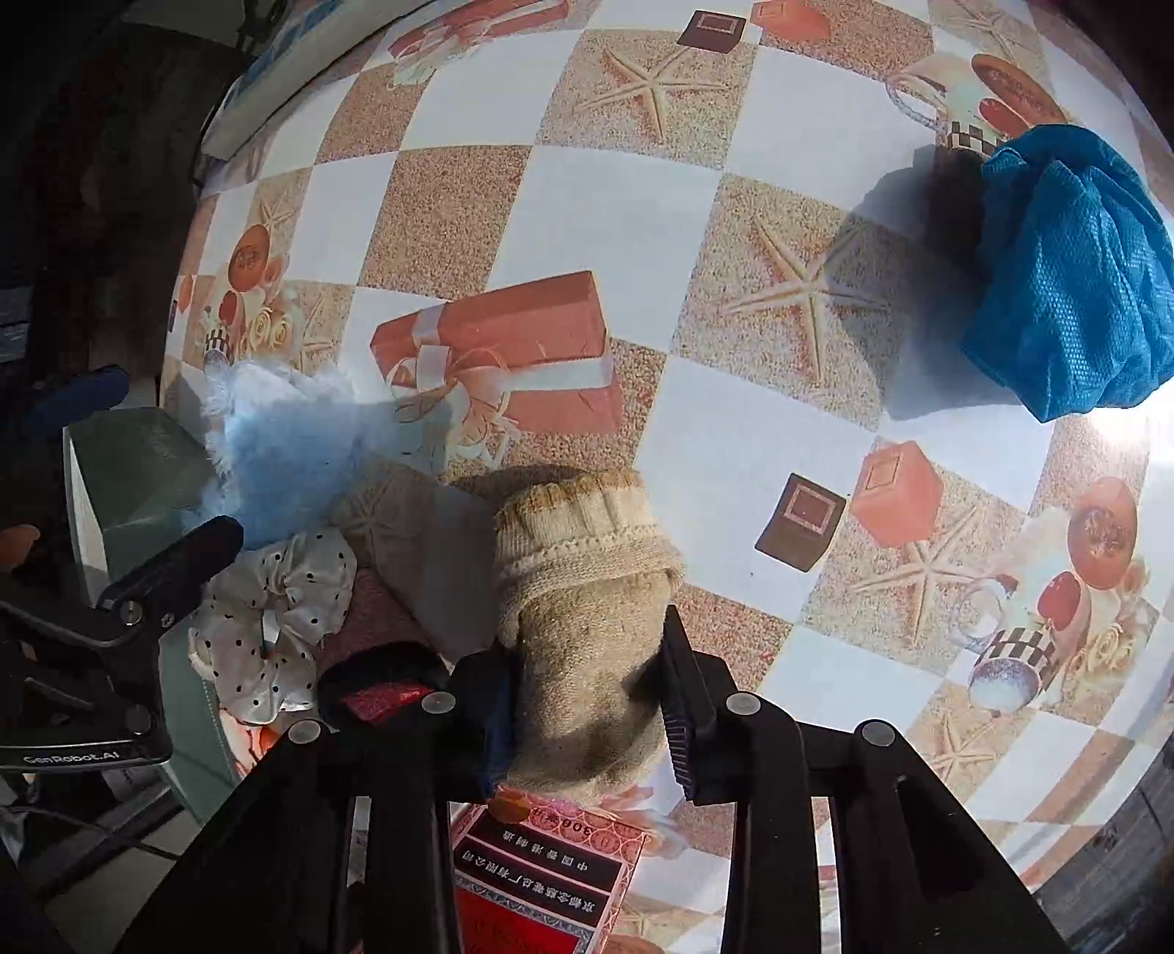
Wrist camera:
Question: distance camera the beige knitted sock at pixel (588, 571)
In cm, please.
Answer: 9.1cm

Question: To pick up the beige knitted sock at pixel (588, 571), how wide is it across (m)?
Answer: 0.034m

